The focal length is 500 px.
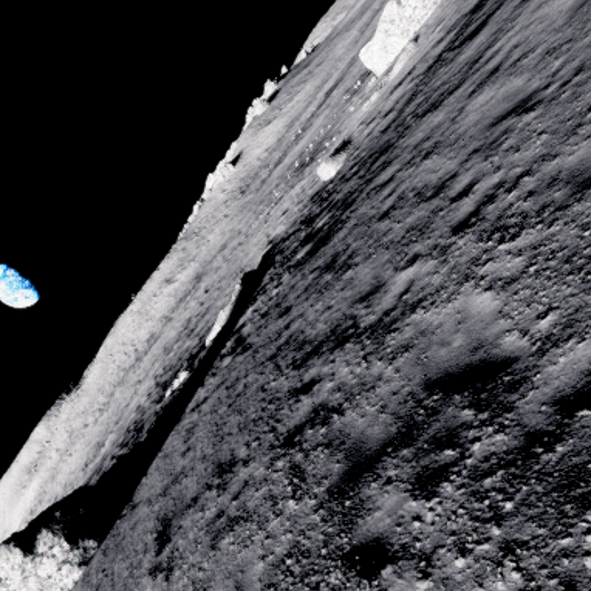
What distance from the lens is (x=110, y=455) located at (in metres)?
33.4

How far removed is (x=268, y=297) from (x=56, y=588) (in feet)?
32.8

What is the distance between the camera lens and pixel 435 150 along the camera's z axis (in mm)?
10957

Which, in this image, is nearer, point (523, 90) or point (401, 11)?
point (523, 90)

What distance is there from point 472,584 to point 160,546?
770 centimetres

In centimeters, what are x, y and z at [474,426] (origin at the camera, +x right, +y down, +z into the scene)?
(162, 118, 434)

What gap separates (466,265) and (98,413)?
74.3m

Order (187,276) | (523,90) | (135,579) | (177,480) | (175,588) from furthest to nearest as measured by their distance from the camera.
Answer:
1. (187,276)
2. (177,480)
3. (135,579)
4. (523,90)
5. (175,588)

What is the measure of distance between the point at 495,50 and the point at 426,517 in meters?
11.6

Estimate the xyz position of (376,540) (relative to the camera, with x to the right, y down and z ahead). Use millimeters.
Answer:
(751, 2227, 4447)

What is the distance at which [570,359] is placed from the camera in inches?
152

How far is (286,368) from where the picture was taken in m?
10.1

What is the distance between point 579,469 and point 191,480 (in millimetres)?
8983

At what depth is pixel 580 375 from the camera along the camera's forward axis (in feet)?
12.0

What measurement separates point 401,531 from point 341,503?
1.17 meters

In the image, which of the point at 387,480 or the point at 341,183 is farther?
the point at 341,183

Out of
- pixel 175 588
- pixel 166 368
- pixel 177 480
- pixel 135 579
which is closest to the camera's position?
pixel 175 588

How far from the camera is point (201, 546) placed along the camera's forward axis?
776cm

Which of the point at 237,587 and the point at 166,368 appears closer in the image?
the point at 237,587

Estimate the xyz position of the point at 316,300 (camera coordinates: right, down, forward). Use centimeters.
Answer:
(53, 13, 1156)

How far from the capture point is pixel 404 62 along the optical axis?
79.3 ft

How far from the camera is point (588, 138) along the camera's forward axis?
18.6 feet

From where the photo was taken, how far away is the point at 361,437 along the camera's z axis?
5.88 metres
